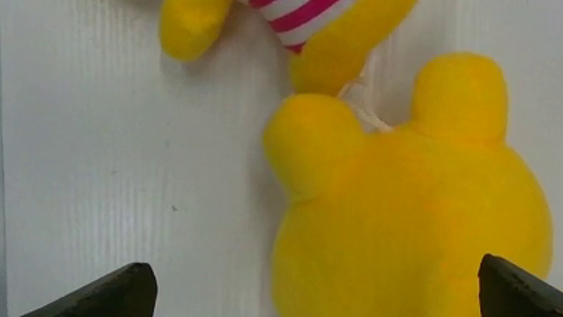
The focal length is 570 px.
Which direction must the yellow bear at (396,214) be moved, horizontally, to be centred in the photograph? left
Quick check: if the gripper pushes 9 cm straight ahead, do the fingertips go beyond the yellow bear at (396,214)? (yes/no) Yes
